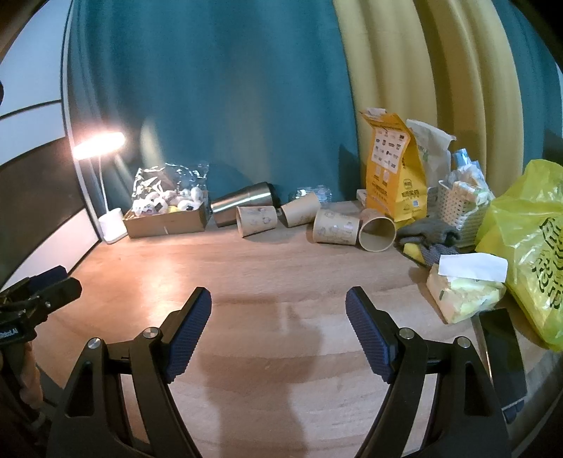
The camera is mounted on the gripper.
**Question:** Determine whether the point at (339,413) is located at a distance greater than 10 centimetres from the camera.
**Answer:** Yes

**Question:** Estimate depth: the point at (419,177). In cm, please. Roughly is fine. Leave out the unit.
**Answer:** 36

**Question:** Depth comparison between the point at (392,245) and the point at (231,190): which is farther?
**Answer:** point at (231,190)

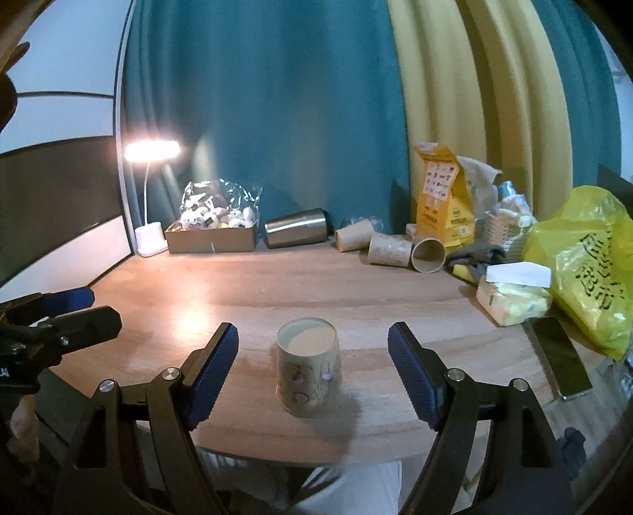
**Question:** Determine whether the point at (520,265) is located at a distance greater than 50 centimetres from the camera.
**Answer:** No

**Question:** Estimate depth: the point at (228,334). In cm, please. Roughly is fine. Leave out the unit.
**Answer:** 11

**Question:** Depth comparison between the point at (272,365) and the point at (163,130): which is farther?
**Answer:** point at (163,130)

